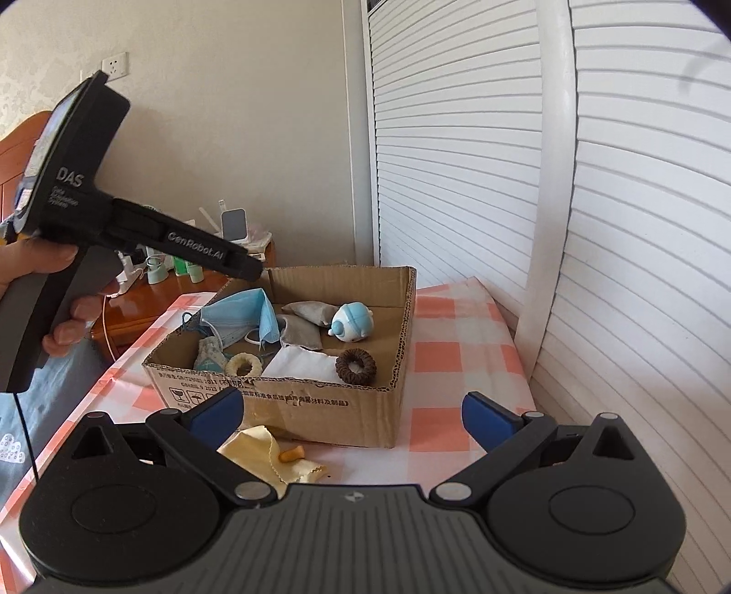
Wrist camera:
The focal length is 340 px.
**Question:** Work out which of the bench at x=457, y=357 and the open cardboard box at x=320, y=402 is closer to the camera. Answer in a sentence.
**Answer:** Looking at the bench at x=457, y=357 and the open cardboard box at x=320, y=402, what sits nearer the lens is the open cardboard box.

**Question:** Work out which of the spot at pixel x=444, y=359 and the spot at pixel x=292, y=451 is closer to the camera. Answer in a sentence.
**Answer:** Looking at the spot at pixel x=444, y=359 and the spot at pixel x=292, y=451, what sits nearer the lens is the spot at pixel x=292, y=451.

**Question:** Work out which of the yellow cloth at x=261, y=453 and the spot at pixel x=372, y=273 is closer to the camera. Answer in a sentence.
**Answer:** Looking at the yellow cloth at x=261, y=453 and the spot at pixel x=372, y=273, what sits nearer the lens is the yellow cloth at x=261, y=453.

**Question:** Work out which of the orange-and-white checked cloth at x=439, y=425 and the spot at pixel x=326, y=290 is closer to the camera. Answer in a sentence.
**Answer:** Looking at the orange-and-white checked cloth at x=439, y=425 and the spot at pixel x=326, y=290, what sits nearer the lens is the orange-and-white checked cloth at x=439, y=425.

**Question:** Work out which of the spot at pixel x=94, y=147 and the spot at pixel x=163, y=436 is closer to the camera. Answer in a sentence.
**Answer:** Looking at the spot at pixel x=94, y=147 and the spot at pixel x=163, y=436, what sits nearer the lens is the spot at pixel x=163, y=436.

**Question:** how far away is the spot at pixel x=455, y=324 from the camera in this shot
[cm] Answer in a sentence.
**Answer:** The estimated depth of the spot at pixel x=455, y=324 from the camera is 45.6 cm.

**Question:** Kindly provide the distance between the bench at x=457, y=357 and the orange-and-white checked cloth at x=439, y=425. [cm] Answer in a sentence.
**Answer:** The orange-and-white checked cloth at x=439, y=425 lies at a distance from the bench at x=457, y=357 of about 11.2 cm.

